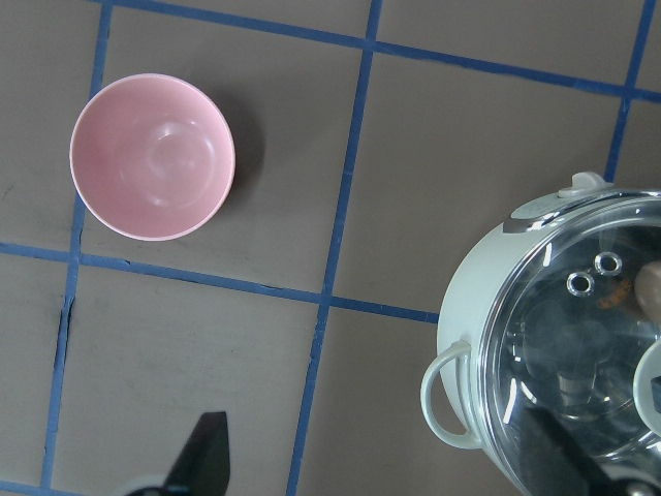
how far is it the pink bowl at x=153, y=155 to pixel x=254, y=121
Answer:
9.7cm.
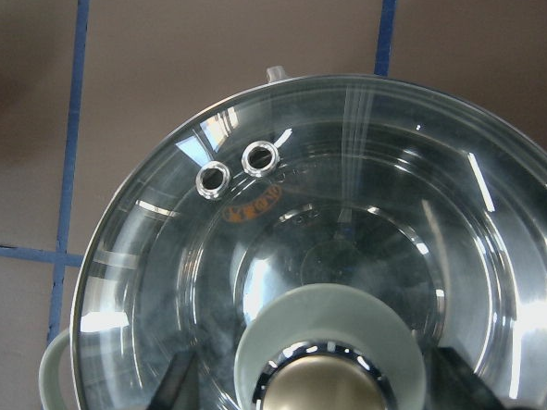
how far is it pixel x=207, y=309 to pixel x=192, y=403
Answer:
12.3cm.
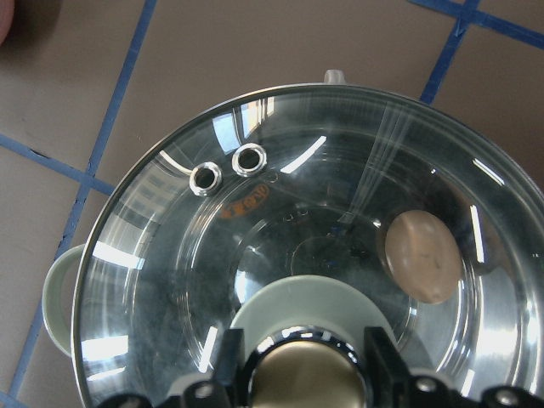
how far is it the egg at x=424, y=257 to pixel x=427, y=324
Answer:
6.0cm.
